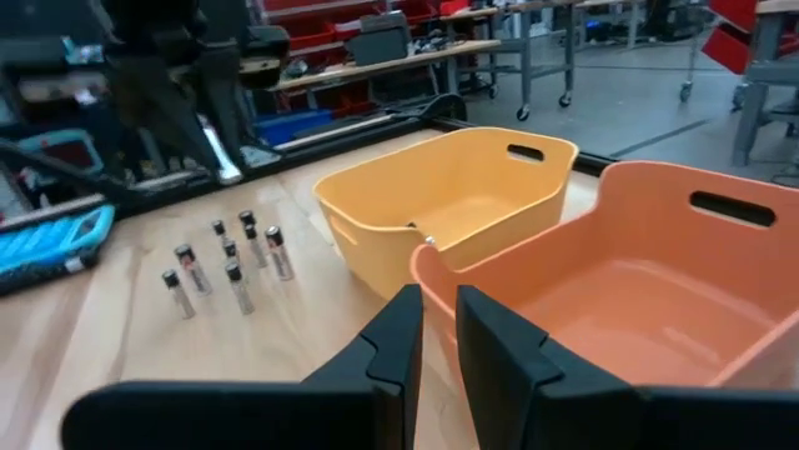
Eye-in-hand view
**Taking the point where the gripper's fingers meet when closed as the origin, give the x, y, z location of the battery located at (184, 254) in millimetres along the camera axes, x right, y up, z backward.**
-198, -5, -237

